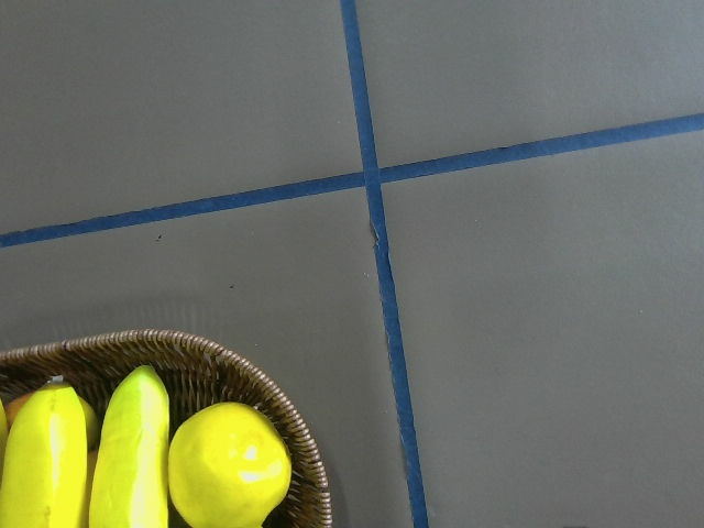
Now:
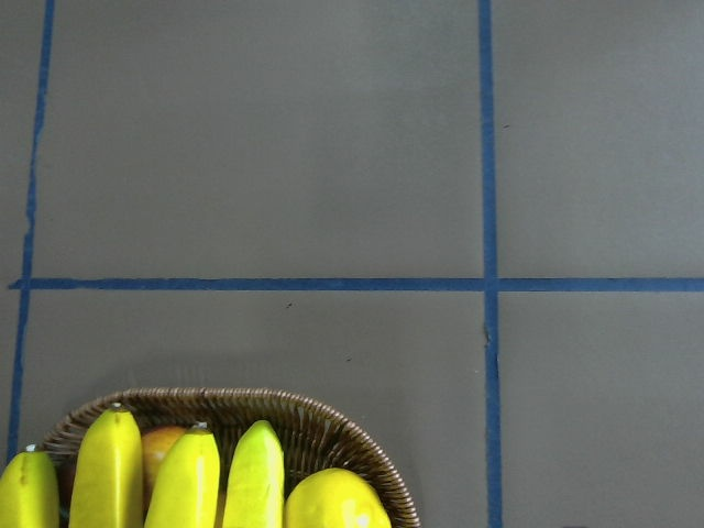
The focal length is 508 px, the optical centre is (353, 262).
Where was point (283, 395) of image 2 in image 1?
[150, 334]
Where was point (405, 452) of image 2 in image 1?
[306, 375]
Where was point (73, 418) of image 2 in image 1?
out of view
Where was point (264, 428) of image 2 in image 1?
[142, 373]
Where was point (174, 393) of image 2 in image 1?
[35, 351]
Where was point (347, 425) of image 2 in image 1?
[223, 354]
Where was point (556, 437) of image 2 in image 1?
[462, 332]
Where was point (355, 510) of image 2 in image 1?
[238, 443]
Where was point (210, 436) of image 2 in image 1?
[68, 389]
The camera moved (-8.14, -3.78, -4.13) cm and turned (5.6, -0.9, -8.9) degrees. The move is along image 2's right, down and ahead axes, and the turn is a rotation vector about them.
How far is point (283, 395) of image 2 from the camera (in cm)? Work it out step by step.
Same point in image 1: (150, 334)
Lens distortion: small
Without the rotation = (150, 334) rotated by (-5.6, 0.9, 8.9) degrees = (143, 352)
Parallax in x = 143 - 283 = -140 px
Pixels from centre = 143 - 353 = -210 px
Depth = (focal length * move right - pixels from centre * move ahead) / parallax = (508 * (-8.14) - (-210) * (-4.13)) / (-140) = (-4135.12 - 867.3) / (-140) = -5002.42 / (-140) = 35.7 cm
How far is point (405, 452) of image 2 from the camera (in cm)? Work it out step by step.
Same point in image 1: (306, 375)
Lens distortion: small
Without the rotation = (306, 375) rotated by (-5.6, 0.9, 8.9) degrees = (292, 420)
Parallax in x = 292 - 405 = -113 px
Pixels from centre = 292 - 353 = -61 px
Depth = (focal length * move right - pixels from centre * move ahead) / parallax = (508 * (-8.14) - (-61) * (-4.13)) / (-113) = (-4135.12 - 251.93) / (-113) = -4387.05 / (-113) = 38.8 cm
